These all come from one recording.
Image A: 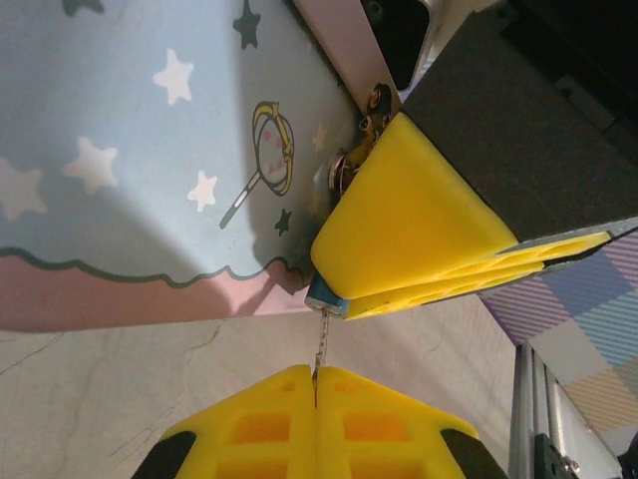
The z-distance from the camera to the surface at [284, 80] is 3 inches.
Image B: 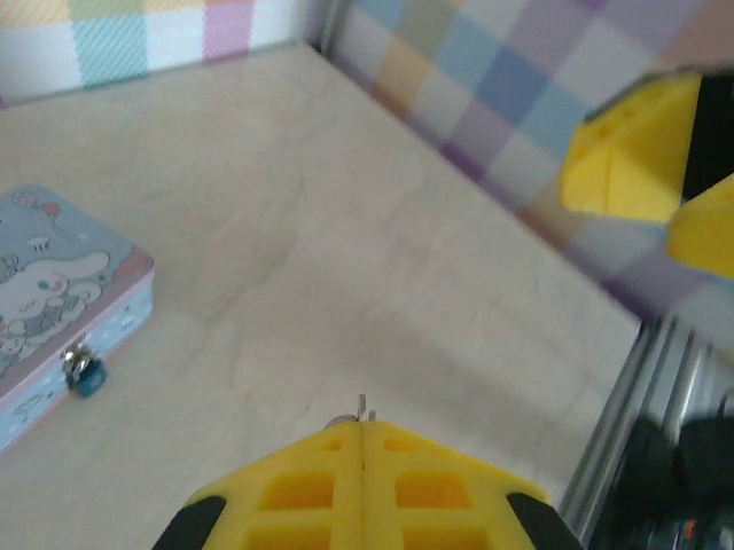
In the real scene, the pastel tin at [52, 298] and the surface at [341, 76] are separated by 24 inches, point to point.
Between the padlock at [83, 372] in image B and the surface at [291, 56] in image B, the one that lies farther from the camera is the surface at [291, 56] in image B.
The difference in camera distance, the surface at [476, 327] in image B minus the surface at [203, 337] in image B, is 5 inches.
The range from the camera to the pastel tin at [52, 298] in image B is 13 inches.
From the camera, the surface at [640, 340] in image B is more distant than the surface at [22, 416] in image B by 12 inches.
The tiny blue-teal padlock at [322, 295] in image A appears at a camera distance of 4 inches.
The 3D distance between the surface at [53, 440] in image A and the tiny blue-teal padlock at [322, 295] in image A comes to 5 inches.
